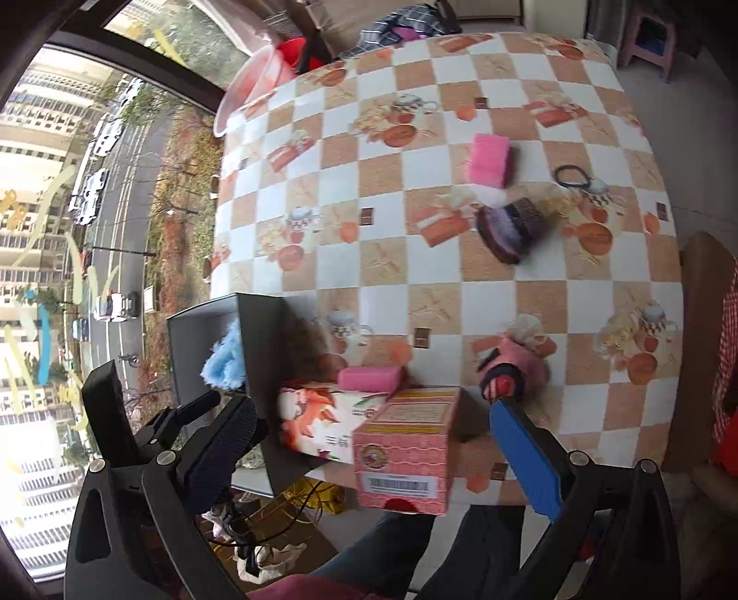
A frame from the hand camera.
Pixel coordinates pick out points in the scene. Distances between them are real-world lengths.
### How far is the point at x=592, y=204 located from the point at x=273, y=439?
52.1 centimeters

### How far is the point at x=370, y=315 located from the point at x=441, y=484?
23.4 centimeters

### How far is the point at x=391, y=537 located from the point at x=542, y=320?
46.5 centimeters

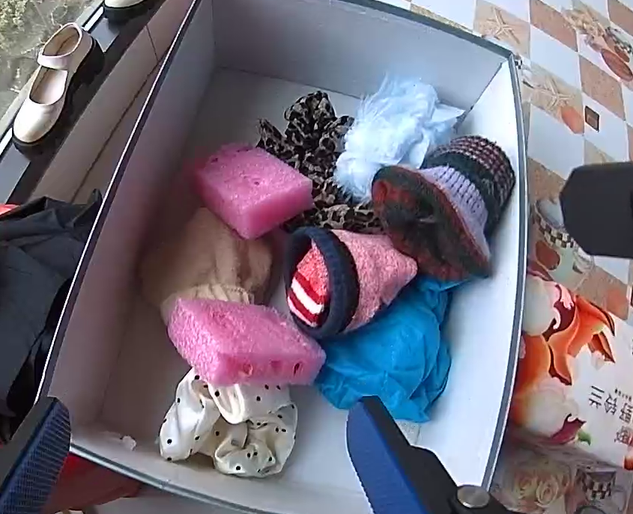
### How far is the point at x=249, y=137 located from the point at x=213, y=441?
20.9 centimeters

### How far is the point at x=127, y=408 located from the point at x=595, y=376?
29.2 centimeters

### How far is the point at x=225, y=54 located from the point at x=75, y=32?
54.8 centimeters

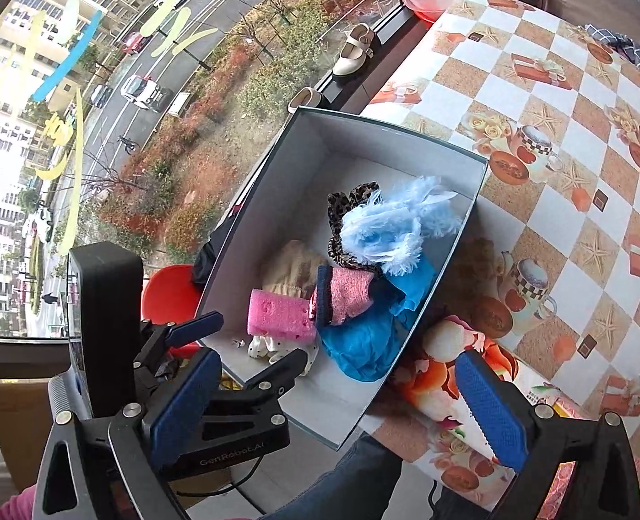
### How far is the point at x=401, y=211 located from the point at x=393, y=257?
4.2 centimeters

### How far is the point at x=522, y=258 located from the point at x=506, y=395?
24.6 centimeters

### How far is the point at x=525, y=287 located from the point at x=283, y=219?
30.0 centimeters

